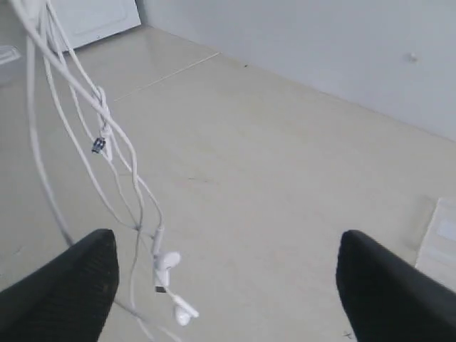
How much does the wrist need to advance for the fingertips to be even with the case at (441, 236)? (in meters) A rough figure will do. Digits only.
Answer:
0.28
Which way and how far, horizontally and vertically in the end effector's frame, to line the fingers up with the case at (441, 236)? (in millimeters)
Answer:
right by 273 / down by 176
